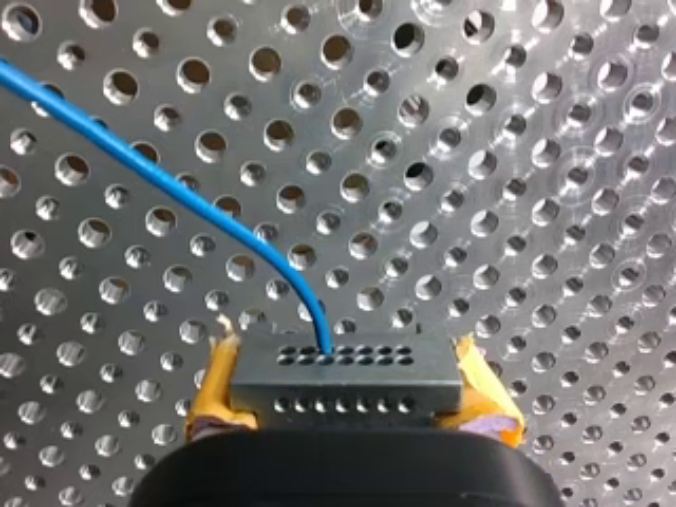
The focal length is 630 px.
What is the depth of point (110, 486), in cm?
23.8
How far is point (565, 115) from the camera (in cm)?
19.4
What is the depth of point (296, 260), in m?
0.209
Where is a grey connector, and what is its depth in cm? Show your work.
Location: (347, 400)
Edges: (231, 382), (461, 379)
Size in pixels = sqrt((461 - 231)**2 + (382 - 379)**2) = 230 px
Real size ~ 4.2 cm
Distance = focal length * real size / size in pixels = 630 * 4.2 / 230 = 11.5 cm
